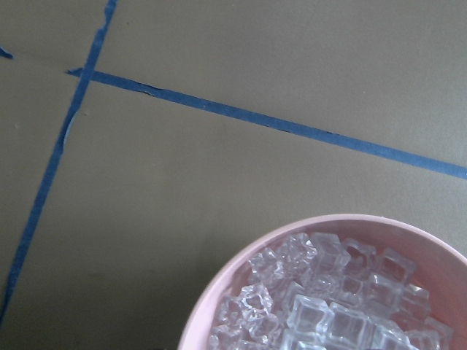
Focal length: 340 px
<question>how wide the ice seen at (311, 316) is? A rough figure will do. Tell me briefly.</question>
<answer>I'd estimate 3 cm.</answer>
<question>For this image, determine the depth of the ice seen at (311, 316). A rough figure will do. Tell me briefly.</question>
<answer>The camera is 23 cm from the ice seen at (311, 316).</answer>
<question>I want to know how far the pink bowl seen at (441, 270) is from the ice seen at (311, 316). A rough figure will do. Tell me briefly.</question>
<answer>It comes to 9 cm.</answer>
<question>the depth at the pink bowl? A rough figure will do. Tell me briefly.</question>
<answer>The camera is 22 cm from the pink bowl.</answer>
